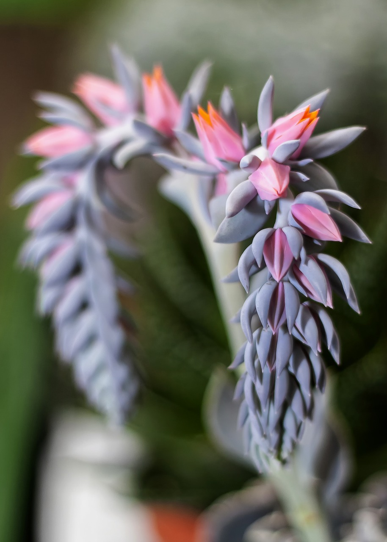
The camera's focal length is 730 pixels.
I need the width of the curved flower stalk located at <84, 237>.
~2.8cm.
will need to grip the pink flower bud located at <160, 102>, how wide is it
~0.9cm.
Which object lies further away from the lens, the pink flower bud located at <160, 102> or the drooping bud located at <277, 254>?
The pink flower bud.
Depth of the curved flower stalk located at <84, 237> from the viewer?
~19.0cm.
